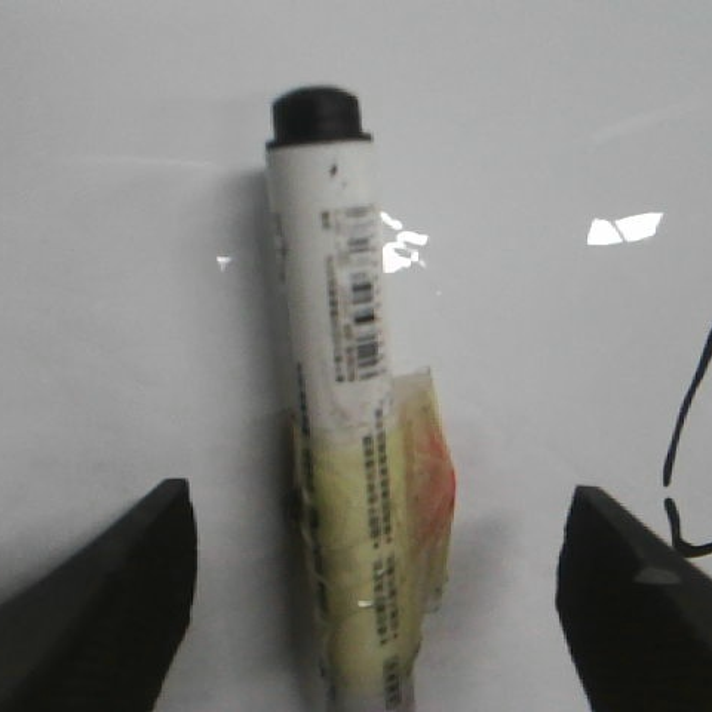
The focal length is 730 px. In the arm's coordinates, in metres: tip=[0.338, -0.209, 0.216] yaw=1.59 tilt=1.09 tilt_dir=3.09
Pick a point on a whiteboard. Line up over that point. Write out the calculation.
Whiteboard: pixel (622, 174)
Spot straight below the gripper: (381, 534)
Offset right in the image ≈ 0.040 m
Offset up in the image ≈ 0.063 m
Image right, in the arm's axes = (cos(yaw), sin(yaw)) = (cos(1.59), sin(1.59)) = (-0.019, 1.000)
Image up, in the arm's axes = (-sin(yaw), cos(yaw)) = (-1.000, -0.019)
Move = offset right × image right + offset up × image up = 0.040 × (-0.019, 1.000) + 0.063 × (-1.000, -0.019) = (-0.064, 0.039) m
Goal = tip + move = (0.338, -0.209) + (-0.064, 0.039) = (0.274, -0.170) m
Length of the move = √((-0.064)² + 0.039²) = 0.075 m
Already lined up (within 0.02 m)? 0.075 ≥ 0.02, so no
